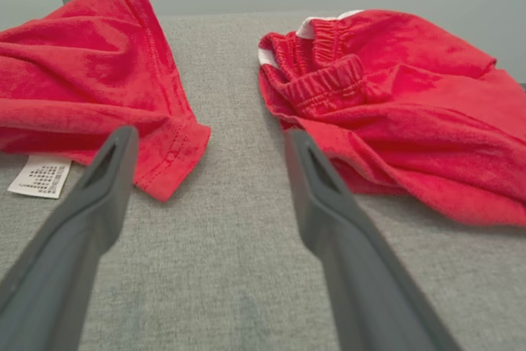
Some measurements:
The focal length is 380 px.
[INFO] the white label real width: 2.6 cm
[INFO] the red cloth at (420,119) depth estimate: 18.4 cm
